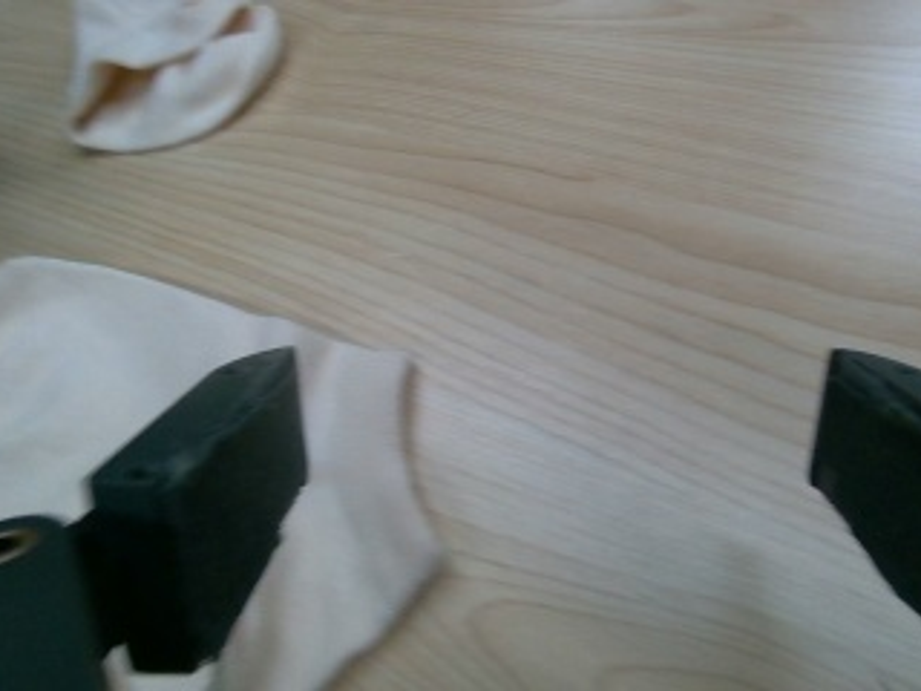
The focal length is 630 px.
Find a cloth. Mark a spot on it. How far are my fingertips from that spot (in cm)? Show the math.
Where the fingertips would meet: at (557, 381), depth ≈ 11.2 cm
Cloth: at (177, 56), depth ≈ 25.6 cm
Forward = object depth - fingertip depth = 25.6 - 11.2 = 14.4 cm
Right of the fingertips ≈ -14.5 cm
Down from the fingertips ≈ -12.5 cm
Distance = sqrt(forward^2 + right^2 + down^2) = sqrt(14.4^2 + (-14.5)^2 + (-12.5)^2) = 24.0 cm
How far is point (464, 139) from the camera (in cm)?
21.8
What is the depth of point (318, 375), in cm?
17.3
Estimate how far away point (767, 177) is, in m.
0.186
